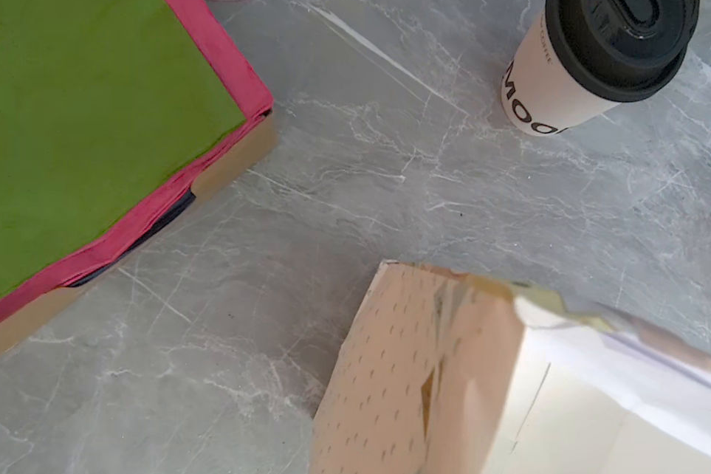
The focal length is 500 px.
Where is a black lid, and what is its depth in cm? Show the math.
Location: (619, 9)
Endpoints: (545, 2), (692, 33)
Apparent size = √((692 − 545)² + (33 − 2)²) = 150 px
Physical size ≈ 8.5 cm
Distance from the camera = focal length × physical size ÷ apparent size = 500 × 8.5 ÷ 150 = 28.3 cm
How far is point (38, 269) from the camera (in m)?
0.262
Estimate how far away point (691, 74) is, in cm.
43.1
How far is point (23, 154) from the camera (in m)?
0.265
